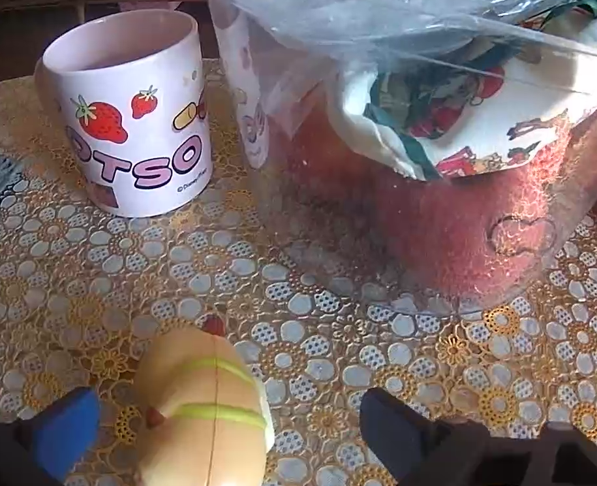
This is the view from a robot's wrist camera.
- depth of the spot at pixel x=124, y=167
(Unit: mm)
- Roughly 231 mm from the viewpoint.
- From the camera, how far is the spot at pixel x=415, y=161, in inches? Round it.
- 7 in from the camera.
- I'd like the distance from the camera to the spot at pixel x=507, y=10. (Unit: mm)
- It's roughly 151 mm from the lens.
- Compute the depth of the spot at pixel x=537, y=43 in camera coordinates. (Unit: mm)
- Depth: 155 mm.
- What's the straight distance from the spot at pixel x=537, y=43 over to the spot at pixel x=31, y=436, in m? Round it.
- About 0.20 m, straight-line.
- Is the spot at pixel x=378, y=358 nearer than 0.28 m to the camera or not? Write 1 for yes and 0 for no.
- 1
